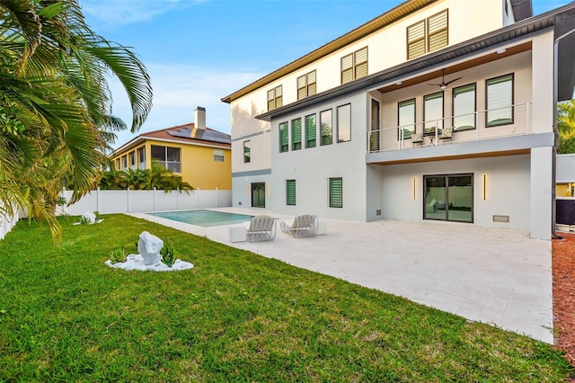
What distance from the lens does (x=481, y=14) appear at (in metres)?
11.9

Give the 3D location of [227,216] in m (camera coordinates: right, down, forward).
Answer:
(-3.68, 1.52, 17.50)

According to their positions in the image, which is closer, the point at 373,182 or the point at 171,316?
the point at 171,316

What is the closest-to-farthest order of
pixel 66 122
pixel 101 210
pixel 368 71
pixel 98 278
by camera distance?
pixel 66 122 < pixel 98 278 < pixel 368 71 < pixel 101 210

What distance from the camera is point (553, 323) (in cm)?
364

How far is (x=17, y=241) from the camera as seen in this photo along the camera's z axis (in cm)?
873

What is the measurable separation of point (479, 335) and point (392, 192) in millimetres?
11748

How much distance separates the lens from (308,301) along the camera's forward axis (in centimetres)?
425

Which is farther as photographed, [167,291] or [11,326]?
[167,291]

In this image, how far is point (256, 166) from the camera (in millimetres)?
21750

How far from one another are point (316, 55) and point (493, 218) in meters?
13.2

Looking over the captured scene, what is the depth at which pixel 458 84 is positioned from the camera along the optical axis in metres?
12.2

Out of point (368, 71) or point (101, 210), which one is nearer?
point (368, 71)

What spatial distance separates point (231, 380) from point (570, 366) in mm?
3253

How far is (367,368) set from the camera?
2732mm

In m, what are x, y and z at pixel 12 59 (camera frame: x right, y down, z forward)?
(-2.94, -1.40, 3.03)

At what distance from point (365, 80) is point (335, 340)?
40.5 ft

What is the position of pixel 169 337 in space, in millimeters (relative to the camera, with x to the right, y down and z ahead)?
(-1353, 1672, 3256)

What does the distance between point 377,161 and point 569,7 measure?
744 cm

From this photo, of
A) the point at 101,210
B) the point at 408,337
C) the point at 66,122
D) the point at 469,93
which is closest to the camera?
the point at 66,122

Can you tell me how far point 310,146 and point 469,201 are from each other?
828 centimetres

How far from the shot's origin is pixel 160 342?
314 cm

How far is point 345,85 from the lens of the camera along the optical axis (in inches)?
545
